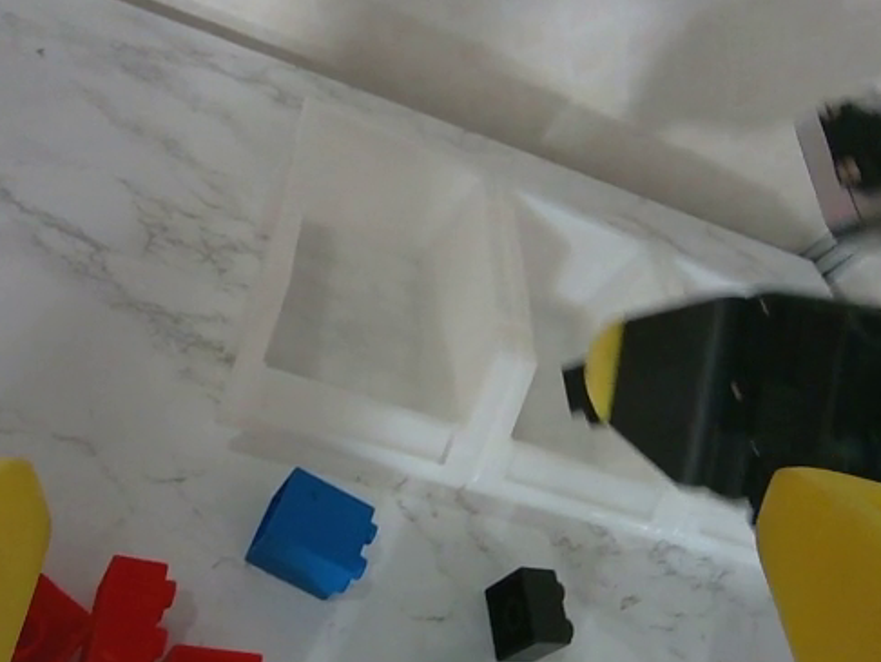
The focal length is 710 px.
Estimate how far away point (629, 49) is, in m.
0.60
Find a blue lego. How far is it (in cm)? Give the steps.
Location: (309, 534)
Opposite edges: (266, 512), (367, 562)
Span in pixels = √((367 − 266)² + (562 − 512)²) = 113 px
Real span ≈ 4.5 cm
Distance = focal length × real span / span in pixels = 710 × 4.5 / 113 = 28.3 cm
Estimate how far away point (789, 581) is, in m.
0.09
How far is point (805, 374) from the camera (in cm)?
18.3
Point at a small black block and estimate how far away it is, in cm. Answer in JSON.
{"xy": [526, 612], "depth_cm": 30.4}
